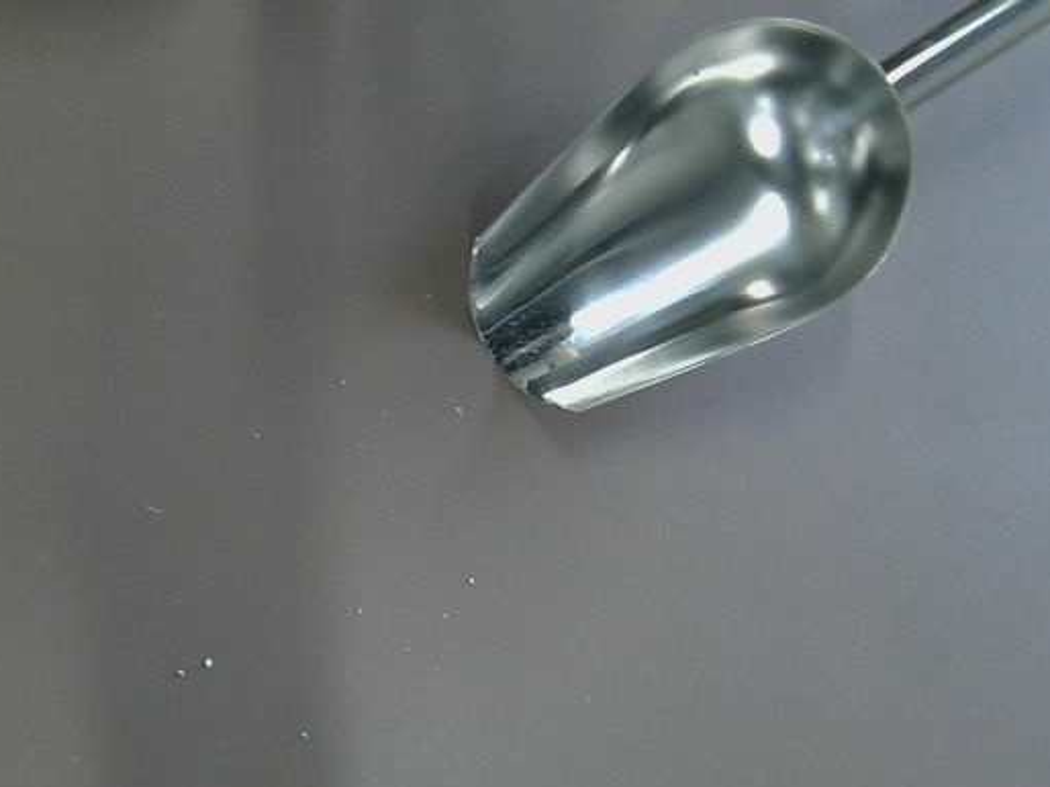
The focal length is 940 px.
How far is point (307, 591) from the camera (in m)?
0.352
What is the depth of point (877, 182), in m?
0.304
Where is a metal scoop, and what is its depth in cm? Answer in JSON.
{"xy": [691, 203], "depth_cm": 31.2}
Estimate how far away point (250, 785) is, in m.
0.355
